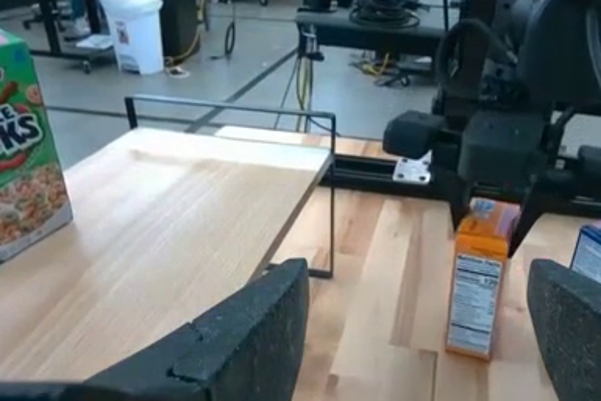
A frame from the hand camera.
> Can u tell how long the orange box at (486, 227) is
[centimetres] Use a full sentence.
The actual length of the orange box at (486, 227) is close to 13.6 centimetres.
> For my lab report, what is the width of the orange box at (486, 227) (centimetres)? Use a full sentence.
The width of the orange box at (486, 227) is 3.8 centimetres.
